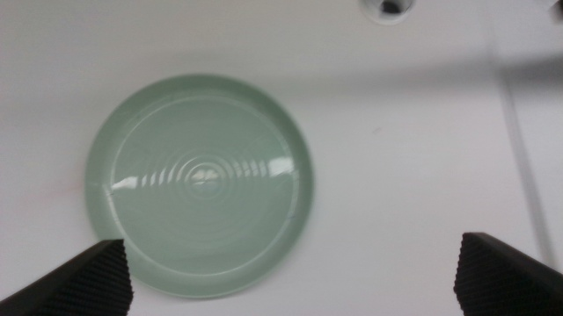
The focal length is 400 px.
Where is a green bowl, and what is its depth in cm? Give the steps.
Location: (200, 172)
Edges: (126, 100), (274, 267)
Size in pixels = √((274 - 126)² + (267 - 100)²) = 223 px
Physical size ≈ 18.7 cm
Depth = focal length · physical size / size in pixels = 400 · 18.7 / 223 = 33.5 cm
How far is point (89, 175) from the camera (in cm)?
32.9
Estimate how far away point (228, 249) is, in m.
0.326
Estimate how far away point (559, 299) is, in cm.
8.1
